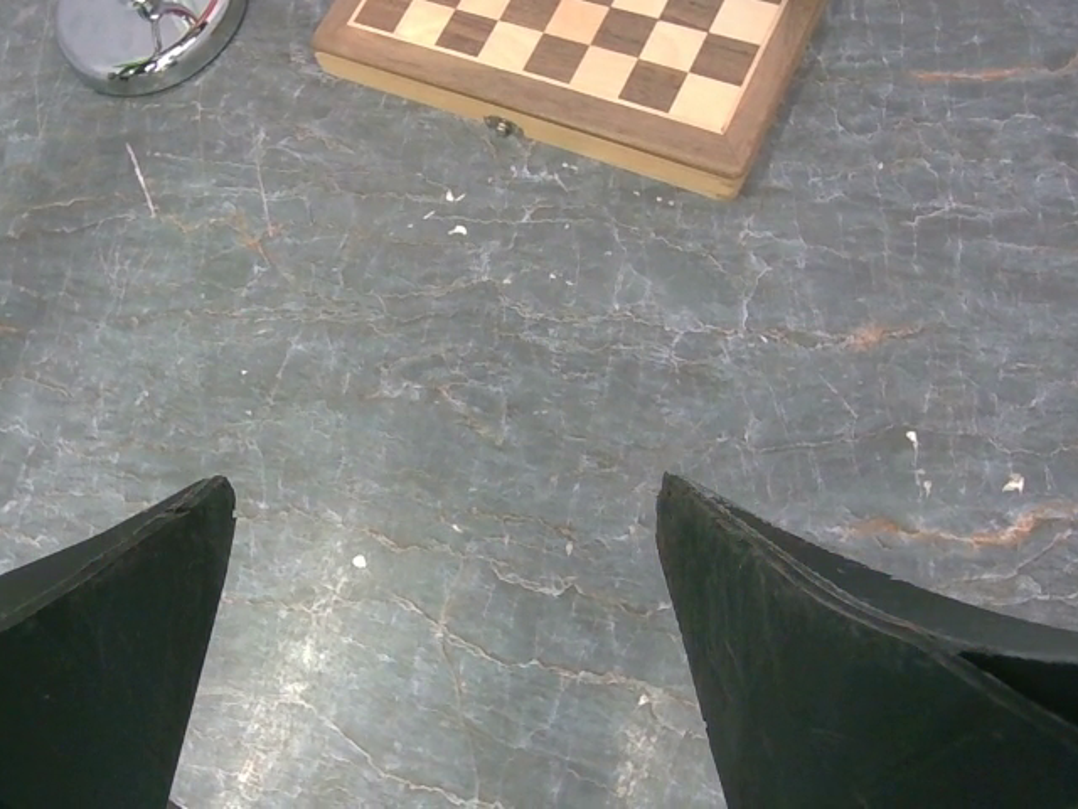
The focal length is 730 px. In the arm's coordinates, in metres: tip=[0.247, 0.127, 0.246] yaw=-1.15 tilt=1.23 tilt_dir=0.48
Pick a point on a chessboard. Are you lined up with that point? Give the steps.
Chessboard: at (642, 83)
Where the gripper would land if it went straight down: (531, 593)
Gap right in the picture ~ 0.078 m
Gap up in the picture ~ 0.283 m
Picture right, in the arm's axes = (cos(yaw), sin(yaw)) = (cos(-1.15), sin(-1.15)) = (0.408, -0.913)
Picture up, in the arm's axes = (-sin(yaw), cos(yaw)) = (0.913, 0.408)
Move = gap right * picture right + gap up * picture up = 0.078 * (0.408, -0.913) + 0.283 * (0.913, 0.408) = (0.290, 0.044) m
New position = tip + move = (0.247, 0.127) + (0.290, 0.044) = (0.537, 0.171) m
Distance to move = sqrt(0.290**2 + 0.044**2) = 0.293 m
Lined up (within 0.02 m)? 0.293 >= 0.02, so no
